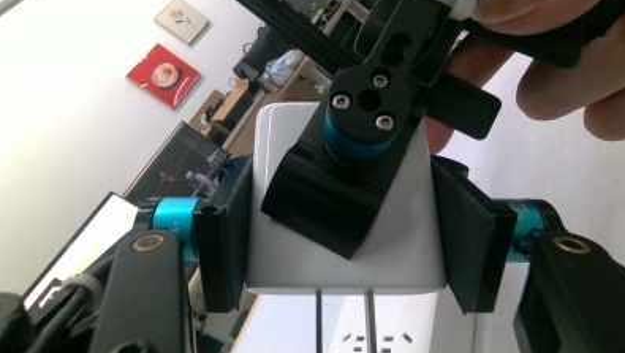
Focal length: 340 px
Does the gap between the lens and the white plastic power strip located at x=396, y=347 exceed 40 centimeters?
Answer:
Nope
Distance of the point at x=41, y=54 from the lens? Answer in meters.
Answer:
The depth is 2.535 meters.
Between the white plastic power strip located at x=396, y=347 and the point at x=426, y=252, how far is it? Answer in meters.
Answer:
My estimate is 0.121 meters.
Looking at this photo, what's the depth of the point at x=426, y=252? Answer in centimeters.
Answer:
About 8.5 centimeters.
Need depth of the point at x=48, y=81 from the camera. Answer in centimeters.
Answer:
Approximately 251.6 centimeters.
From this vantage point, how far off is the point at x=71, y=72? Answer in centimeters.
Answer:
Estimated at 258.6 centimeters.
